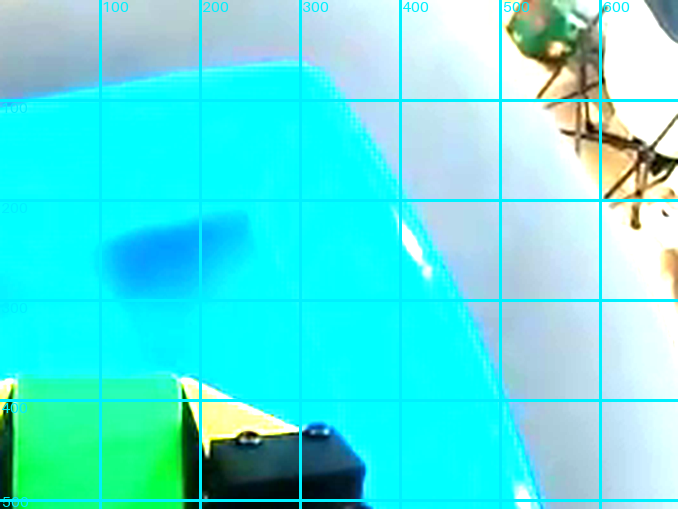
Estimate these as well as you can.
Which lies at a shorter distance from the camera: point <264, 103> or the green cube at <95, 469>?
green cube at <95, 469>
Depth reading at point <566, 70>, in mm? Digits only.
1892
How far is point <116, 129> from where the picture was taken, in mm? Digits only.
143
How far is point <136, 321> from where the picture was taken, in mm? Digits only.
176
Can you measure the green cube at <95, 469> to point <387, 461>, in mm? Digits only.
100
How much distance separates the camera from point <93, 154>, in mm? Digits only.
146
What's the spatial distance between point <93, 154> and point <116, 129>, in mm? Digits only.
11
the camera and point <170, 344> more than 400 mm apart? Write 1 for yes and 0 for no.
0
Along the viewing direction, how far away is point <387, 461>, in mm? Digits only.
168
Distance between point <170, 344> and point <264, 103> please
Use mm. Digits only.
86
